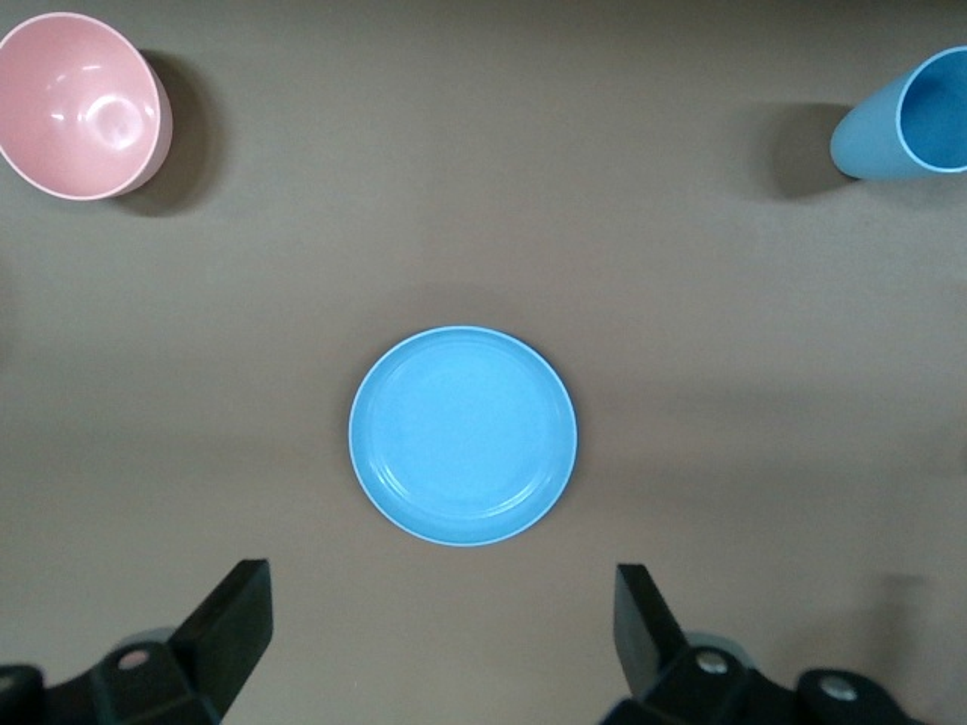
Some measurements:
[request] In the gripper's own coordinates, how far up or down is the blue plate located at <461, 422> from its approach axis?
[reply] 0.033 m down.
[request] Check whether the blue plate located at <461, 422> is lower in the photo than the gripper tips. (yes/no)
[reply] No.
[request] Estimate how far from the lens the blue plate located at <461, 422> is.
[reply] 0.523 m.
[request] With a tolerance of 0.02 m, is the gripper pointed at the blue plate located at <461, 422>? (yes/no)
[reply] No.
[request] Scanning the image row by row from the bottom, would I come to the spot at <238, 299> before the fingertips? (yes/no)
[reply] No.
